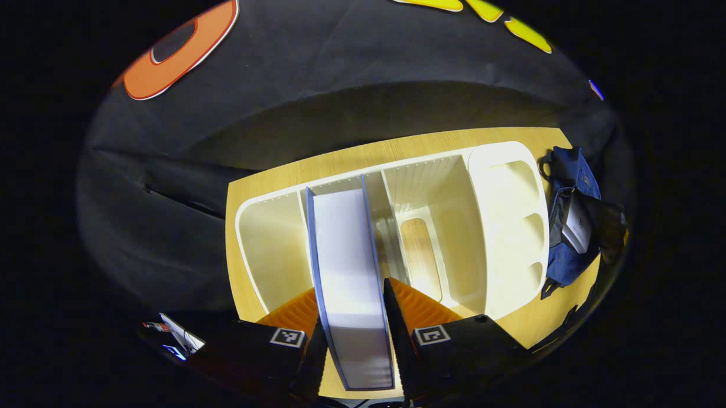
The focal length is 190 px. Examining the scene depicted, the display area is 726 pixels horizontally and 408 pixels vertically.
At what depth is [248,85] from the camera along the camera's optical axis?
0.500 ft

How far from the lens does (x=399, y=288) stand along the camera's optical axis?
0.123m

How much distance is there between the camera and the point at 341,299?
10.1cm

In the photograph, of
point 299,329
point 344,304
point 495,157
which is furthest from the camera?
point 495,157

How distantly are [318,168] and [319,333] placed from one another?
335 mm

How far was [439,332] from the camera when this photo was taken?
0.195 ft

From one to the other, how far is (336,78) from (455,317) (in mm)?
287

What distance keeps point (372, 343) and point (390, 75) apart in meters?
0.315

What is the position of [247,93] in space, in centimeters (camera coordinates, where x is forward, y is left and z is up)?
(16.4, 14.9, 16.3)

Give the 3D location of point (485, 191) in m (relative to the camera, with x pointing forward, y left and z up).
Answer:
(0.155, -0.121, 0.014)

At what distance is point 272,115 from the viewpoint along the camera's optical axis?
0.219 m

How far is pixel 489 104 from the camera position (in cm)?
23.8

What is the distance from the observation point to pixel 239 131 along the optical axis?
22.6cm

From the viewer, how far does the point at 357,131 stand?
11.98 inches

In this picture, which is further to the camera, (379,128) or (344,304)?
(379,128)

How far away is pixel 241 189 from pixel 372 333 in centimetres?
43.4

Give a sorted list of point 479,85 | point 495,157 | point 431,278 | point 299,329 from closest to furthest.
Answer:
1. point 299,329
2. point 495,157
3. point 479,85
4. point 431,278

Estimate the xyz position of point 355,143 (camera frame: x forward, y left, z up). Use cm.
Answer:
(34.9, 1.4, 13.5)

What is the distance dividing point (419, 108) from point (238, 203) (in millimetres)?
446

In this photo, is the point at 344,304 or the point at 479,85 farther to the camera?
the point at 479,85

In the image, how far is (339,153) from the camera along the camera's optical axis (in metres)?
0.364
